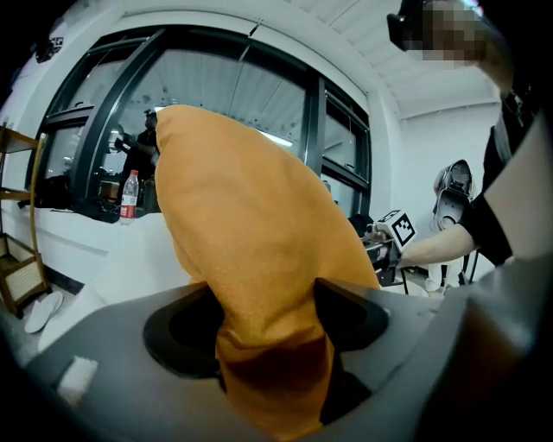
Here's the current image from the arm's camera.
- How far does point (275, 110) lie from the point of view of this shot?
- Close to 245.4 cm.
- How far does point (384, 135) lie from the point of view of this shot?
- Close to 116.5 cm.
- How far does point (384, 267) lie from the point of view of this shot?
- Close to 21.0 cm.
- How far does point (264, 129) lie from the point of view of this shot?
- Close to 317.1 cm.
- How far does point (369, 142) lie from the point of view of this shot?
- Close to 133.8 cm.
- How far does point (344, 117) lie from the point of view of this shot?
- Close to 119.4 cm.
